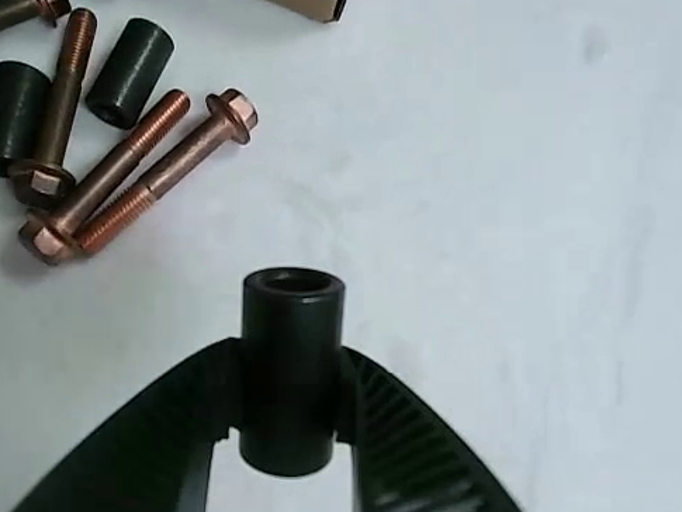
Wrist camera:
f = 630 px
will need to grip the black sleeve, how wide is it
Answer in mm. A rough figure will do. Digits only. 20
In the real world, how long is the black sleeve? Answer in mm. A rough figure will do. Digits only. 44
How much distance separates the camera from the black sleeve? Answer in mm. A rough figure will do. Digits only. 124
